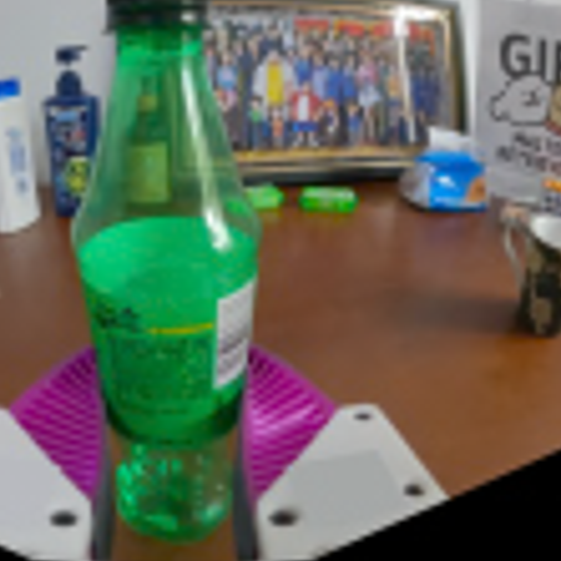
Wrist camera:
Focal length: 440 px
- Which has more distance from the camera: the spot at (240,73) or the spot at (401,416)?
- the spot at (240,73)
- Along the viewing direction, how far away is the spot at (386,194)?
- 28.7 inches
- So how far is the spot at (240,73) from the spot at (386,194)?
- 12.5 inches
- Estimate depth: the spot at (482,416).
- 11.8 inches
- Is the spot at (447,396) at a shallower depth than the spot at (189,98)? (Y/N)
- N
